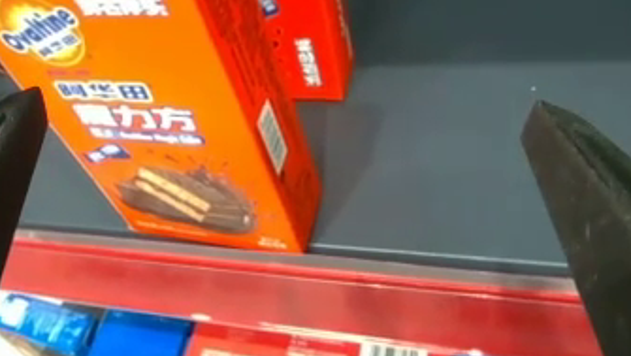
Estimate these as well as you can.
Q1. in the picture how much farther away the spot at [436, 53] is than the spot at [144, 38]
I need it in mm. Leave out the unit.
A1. 179

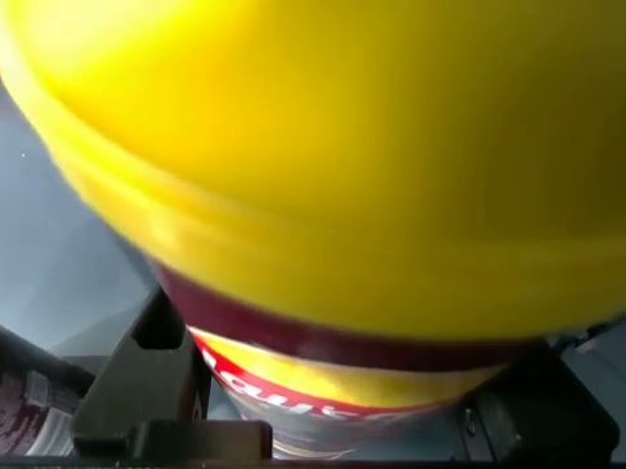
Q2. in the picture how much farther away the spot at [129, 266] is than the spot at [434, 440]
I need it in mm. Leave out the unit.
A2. 34

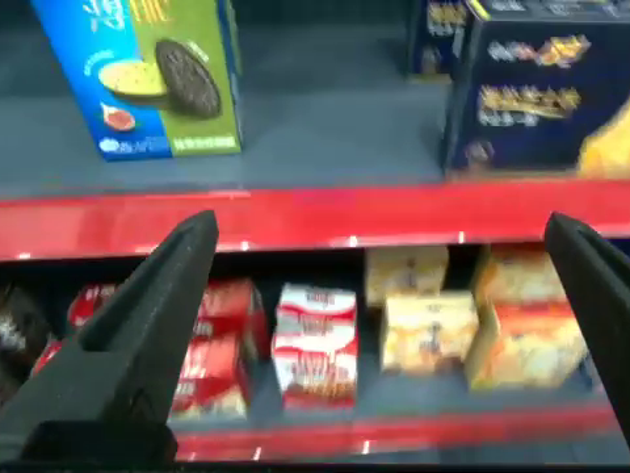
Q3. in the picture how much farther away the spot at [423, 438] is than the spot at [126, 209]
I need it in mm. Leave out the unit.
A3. 339

